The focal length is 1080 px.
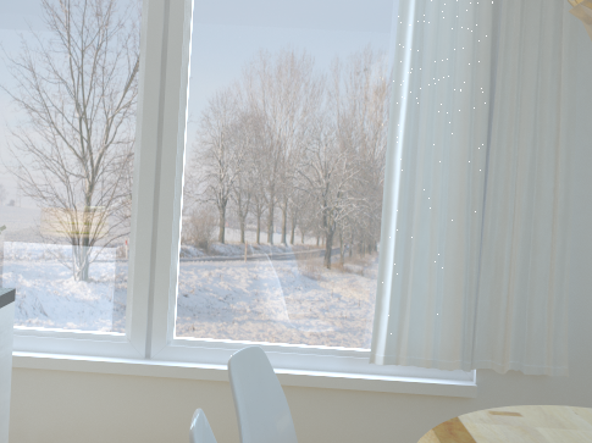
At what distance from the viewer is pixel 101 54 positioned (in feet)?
14.8

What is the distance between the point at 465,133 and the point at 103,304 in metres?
1.66

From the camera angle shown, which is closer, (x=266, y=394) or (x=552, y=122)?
(x=266, y=394)

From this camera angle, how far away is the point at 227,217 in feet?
14.9

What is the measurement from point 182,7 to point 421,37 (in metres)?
0.99

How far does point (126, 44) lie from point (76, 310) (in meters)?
1.15

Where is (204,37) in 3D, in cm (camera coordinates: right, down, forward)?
(-38, -77, 451)

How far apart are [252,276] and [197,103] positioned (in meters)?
0.77

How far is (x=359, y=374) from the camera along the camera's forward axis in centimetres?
455

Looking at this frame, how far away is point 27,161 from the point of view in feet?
14.8

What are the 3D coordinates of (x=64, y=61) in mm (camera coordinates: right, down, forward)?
(-980, -677, 4505)

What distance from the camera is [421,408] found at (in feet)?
14.8

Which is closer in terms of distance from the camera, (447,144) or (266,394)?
(266,394)

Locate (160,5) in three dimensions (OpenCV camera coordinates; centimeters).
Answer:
(-57, -90, 447)

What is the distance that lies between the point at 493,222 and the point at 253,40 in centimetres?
124

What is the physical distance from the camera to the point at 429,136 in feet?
14.3

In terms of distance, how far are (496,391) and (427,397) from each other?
0.28 metres

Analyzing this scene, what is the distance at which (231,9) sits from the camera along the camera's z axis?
4510mm

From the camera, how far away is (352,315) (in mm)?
4586

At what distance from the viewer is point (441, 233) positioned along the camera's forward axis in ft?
14.4
